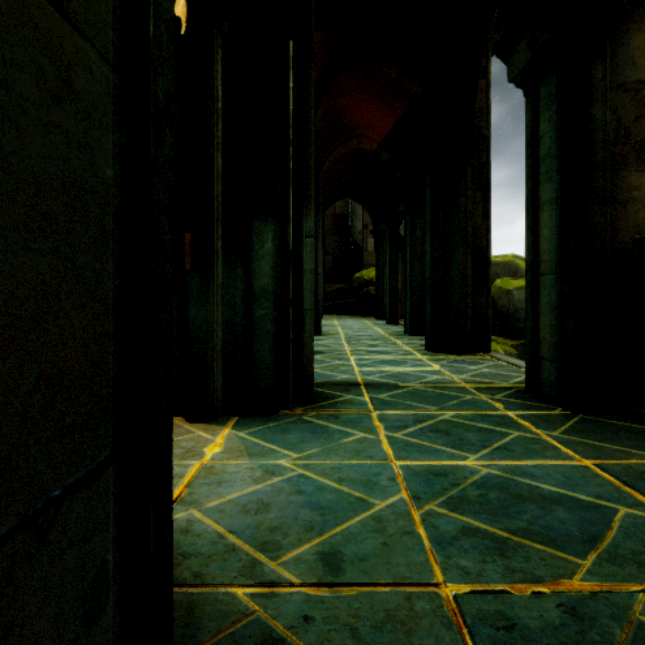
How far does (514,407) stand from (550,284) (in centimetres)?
107

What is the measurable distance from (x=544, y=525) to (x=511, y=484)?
0.36m

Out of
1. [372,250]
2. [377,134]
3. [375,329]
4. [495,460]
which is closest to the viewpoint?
[495,460]

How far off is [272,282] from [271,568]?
2.02 meters

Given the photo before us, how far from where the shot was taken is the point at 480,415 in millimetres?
3134

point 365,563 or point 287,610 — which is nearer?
point 287,610

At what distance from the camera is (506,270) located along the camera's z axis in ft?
53.9

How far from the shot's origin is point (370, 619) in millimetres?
1196

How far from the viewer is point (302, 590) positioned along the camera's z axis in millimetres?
1309

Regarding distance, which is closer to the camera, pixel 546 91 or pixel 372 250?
pixel 546 91

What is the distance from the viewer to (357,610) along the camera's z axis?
123cm

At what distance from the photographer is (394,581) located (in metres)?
1.33

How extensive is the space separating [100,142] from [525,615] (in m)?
1.55

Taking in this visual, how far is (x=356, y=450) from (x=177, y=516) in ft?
3.46

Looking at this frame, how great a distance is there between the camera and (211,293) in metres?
2.93

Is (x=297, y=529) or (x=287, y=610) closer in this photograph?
(x=287, y=610)

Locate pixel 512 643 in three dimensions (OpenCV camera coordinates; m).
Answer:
(0.49, 0.82, 1.12)

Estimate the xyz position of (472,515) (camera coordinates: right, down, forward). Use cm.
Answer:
(61, 77, 173)

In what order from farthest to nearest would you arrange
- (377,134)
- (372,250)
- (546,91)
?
(372,250)
(377,134)
(546,91)

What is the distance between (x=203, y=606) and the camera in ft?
4.10

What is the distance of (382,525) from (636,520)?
3.31 feet

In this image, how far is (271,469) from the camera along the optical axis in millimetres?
2164

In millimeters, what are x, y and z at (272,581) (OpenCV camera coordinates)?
(-152, 790, 1340)
